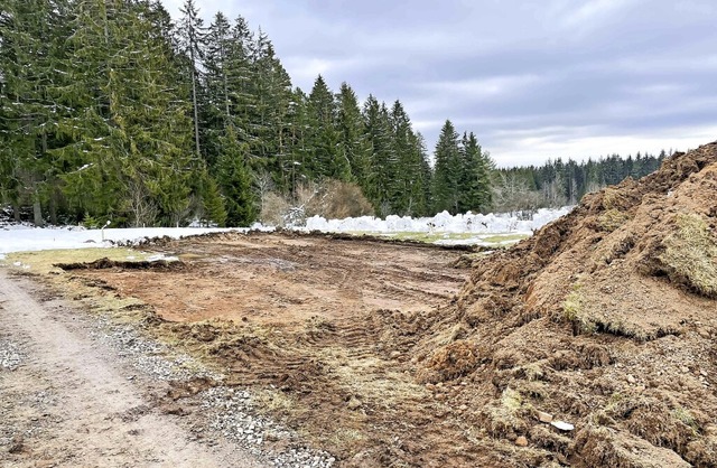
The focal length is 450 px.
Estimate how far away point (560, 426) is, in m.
3.468
